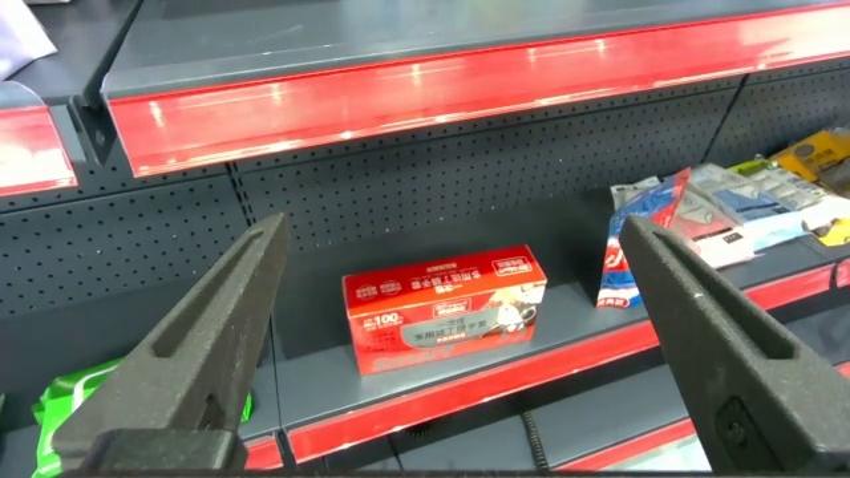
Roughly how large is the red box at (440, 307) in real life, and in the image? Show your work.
Physical size ≈ 23.7 cm
Opposite edges: (350, 326), (544, 287)
Size in the image = sqrt((544 - 350)^2 + (326 - 287)^2) = 198 px
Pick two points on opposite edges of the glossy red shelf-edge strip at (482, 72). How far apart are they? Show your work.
Physical size ≈ 3.9 cm
Opposite edges: (479, 49), (488, 115)
Size in the image = sqrt((488 - 479)^2 + (115 - 49)^2) = 67 px
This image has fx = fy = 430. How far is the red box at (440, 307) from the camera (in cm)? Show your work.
Depth = focal length * physical size / size in the image = 430 * 23.7 / 198 = 51.5 cm
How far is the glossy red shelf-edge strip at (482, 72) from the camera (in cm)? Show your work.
Depth = focal length * physical size / size in the image = 430 * 3.9 / 67 = 25.0 cm
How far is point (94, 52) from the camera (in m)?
0.267
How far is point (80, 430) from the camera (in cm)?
6.5
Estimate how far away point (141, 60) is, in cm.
25.2
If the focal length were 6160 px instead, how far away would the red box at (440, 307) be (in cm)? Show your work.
Depth = focal length * physical size / size in the image = 6160 * 23.7 / 198 = 737.3 cm
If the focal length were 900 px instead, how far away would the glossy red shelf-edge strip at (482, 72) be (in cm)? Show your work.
Depth = focal length * physical size / size in the image = 900 * 3.9 / 67 = 52.4 cm
